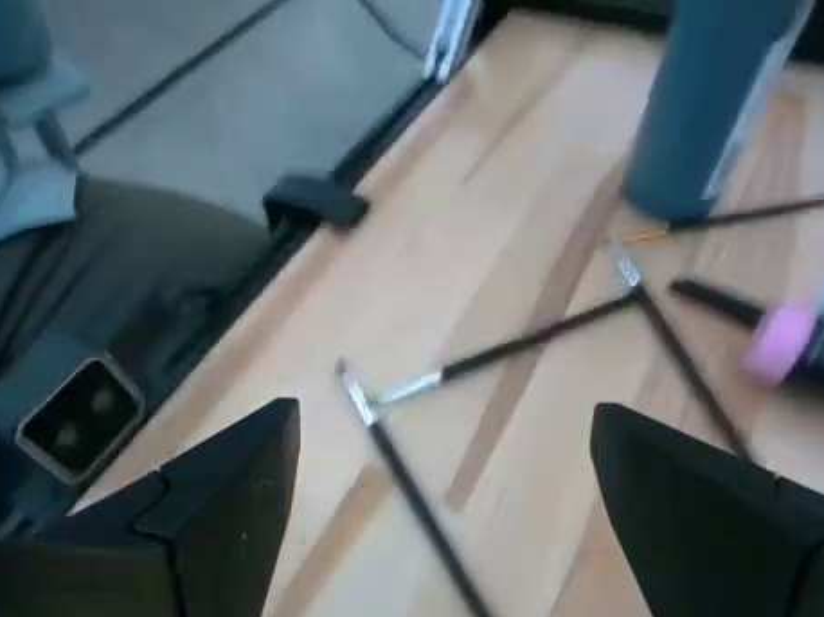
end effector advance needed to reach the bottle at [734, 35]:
6.3 in
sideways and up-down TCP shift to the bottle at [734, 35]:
right: 4.9 in, then up: 3.2 in
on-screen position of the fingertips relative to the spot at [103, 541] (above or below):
above
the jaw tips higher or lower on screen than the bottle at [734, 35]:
lower
